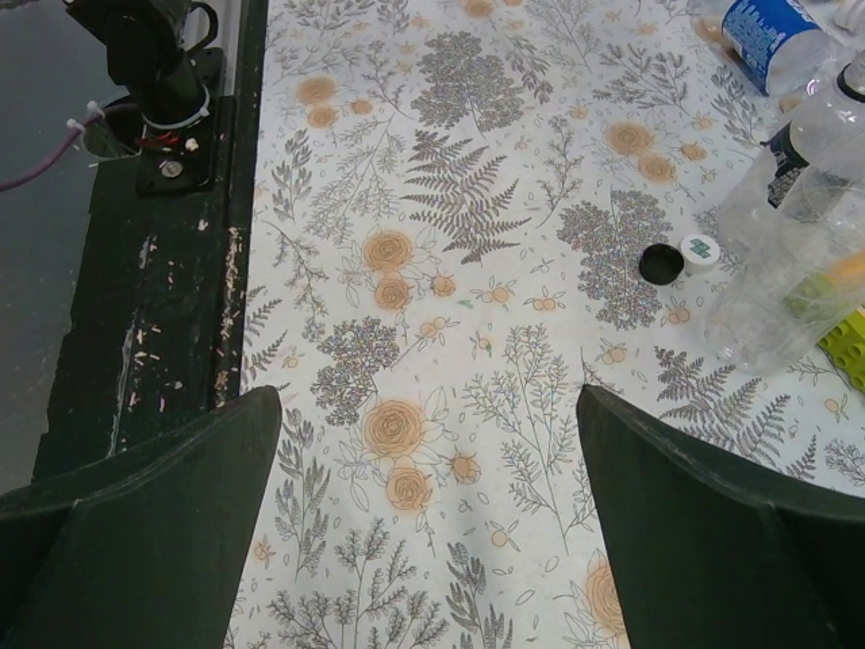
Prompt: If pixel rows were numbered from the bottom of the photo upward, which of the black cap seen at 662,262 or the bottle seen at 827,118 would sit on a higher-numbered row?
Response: The bottle.

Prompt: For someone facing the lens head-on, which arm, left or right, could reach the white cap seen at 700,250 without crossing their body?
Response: Left.

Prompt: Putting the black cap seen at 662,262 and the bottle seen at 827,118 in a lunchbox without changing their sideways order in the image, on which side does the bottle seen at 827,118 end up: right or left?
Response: Right.

